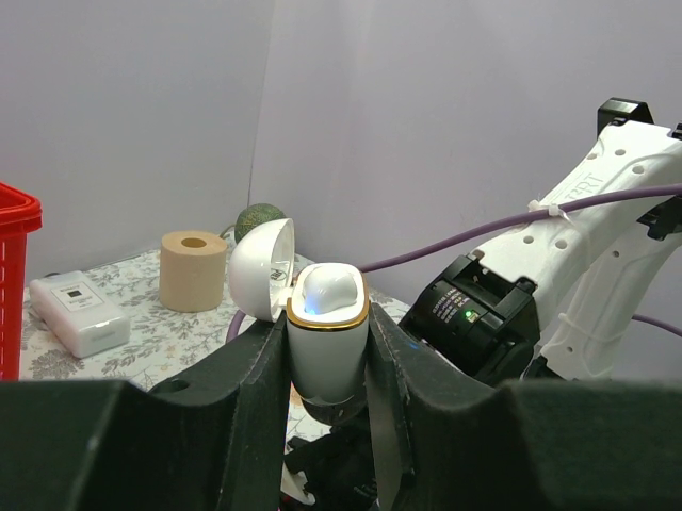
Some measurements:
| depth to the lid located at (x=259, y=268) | 10.4cm. |
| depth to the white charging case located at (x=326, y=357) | 10.7cm. |
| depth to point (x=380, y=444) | 8.3cm. |
